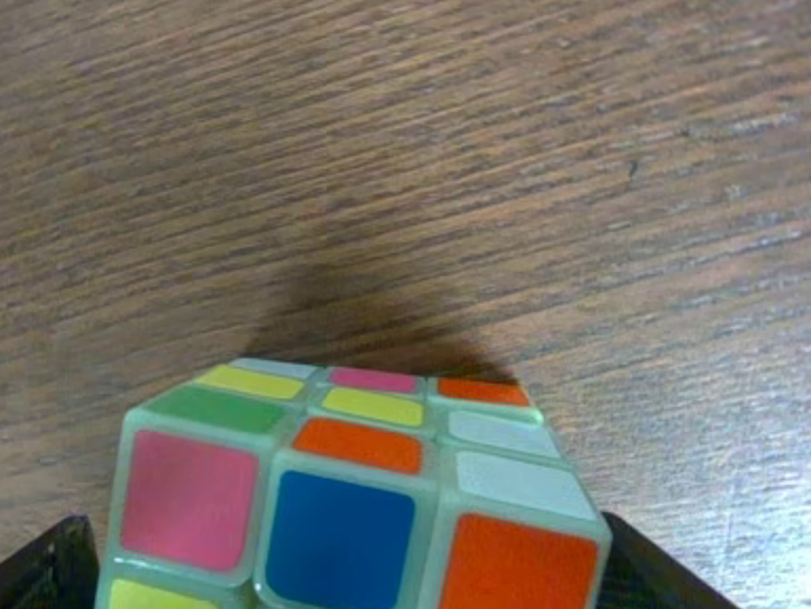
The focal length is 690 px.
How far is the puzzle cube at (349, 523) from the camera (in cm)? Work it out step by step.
Actual size ≈ 1.8 cm
Opposite edges: (265, 506), (426, 539)
Size in pixels = √((426 - 265)² + (539 - 506)²) = 164 px
Distance from the camera = focal length × actual size / size in pixels = 690 × 1.8 / 164 = 7.6 cm
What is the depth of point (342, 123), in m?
0.128
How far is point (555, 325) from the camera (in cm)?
12.5
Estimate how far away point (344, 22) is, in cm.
12.6
